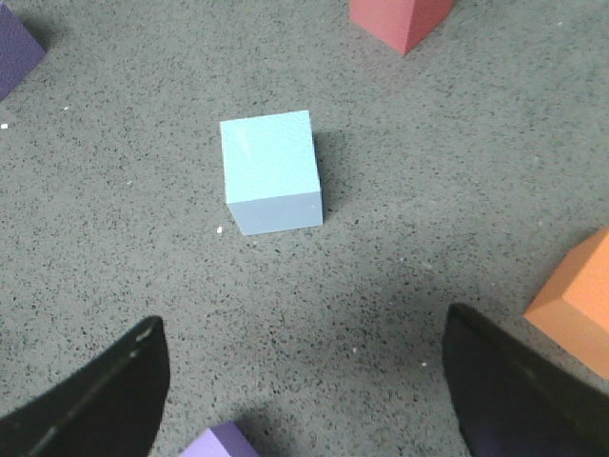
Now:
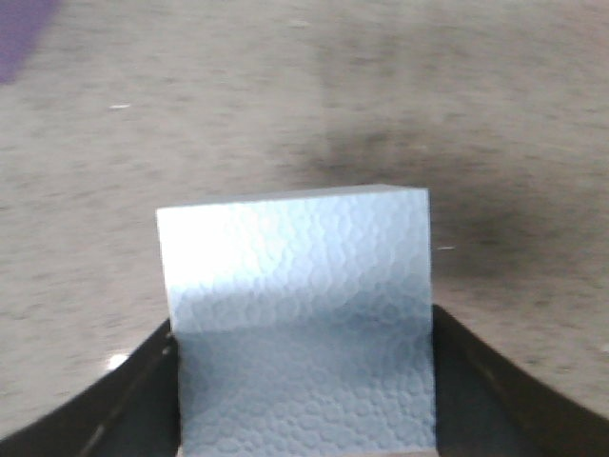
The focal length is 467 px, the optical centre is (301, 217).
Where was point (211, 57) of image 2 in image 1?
[121, 80]
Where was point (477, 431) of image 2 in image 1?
on the gripper
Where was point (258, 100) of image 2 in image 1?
[146, 100]
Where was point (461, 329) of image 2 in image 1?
on the gripper
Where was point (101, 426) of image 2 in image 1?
on the gripper
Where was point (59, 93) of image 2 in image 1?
[27, 104]
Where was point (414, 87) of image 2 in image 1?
[238, 88]
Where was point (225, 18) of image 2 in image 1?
[131, 61]
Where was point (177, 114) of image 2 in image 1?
[97, 111]
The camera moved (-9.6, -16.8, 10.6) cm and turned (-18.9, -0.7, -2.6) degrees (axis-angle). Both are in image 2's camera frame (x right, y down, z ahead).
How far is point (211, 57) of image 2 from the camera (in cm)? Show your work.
In image 1: (121, 80)
Lens distortion: small
Without the rotation = (121, 80) rotated by (18.9, 0.7, 2.6) degrees = (108, -122)
Disparity in y = -122 − 57 = -179 px
Pixels from centre = -122 − 217 = -339 px
Depth = (focal length × move down − pixels from centre × move ahead) / disparity = (467 × (-16.8) − (-339) × 10.6) / (-179) = (-7845.6 − (-3593.4)) / (-179) = -4252.2 / (-179) = 23.8 cm
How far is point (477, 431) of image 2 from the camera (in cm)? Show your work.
In image 1: it moves with the camera, so can't triangulate
Depth ≈ 8.3 cm
